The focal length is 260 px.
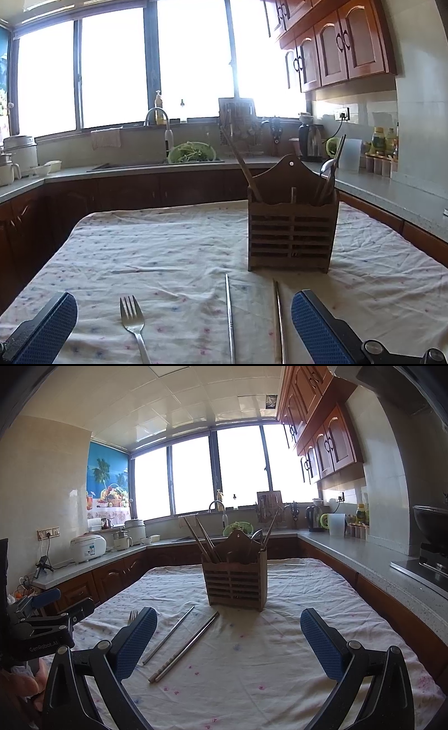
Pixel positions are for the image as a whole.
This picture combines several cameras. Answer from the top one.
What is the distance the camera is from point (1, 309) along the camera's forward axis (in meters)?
0.743

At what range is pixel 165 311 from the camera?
306 mm

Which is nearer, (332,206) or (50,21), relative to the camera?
(332,206)

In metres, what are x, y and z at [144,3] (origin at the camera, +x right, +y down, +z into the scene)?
(-0.607, -1.604, 1.847)

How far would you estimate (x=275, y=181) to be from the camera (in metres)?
0.455

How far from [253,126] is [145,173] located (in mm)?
838

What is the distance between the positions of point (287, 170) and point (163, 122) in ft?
5.185

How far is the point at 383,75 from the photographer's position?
95.2 centimetres

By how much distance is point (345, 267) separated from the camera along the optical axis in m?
0.417

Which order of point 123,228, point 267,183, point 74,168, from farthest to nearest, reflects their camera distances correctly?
1. point 74,168
2. point 123,228
3. point 267,183

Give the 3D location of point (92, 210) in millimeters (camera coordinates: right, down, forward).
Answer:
(-758, 152, 1374)

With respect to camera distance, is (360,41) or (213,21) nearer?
(360,41)

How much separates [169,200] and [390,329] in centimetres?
130.2

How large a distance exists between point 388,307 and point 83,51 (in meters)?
2.535

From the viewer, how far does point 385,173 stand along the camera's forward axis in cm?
108.2

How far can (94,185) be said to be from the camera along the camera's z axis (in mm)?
1353

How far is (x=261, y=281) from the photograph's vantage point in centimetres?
38.4

